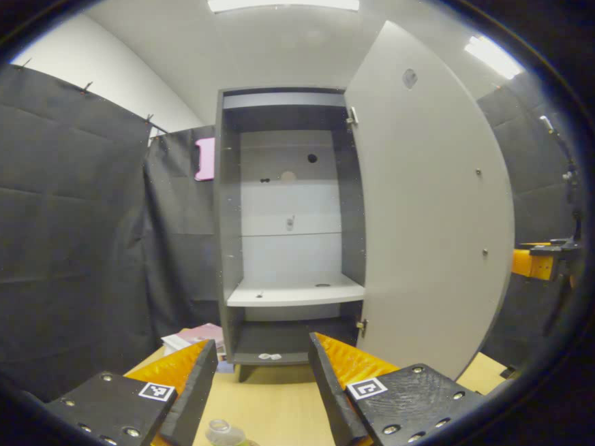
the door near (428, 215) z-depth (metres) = 0.315
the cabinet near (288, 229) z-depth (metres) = 0.834
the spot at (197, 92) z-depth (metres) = 2.142
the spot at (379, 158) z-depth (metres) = 0.456
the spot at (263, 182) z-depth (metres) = 0.832
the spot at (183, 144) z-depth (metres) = 1.250
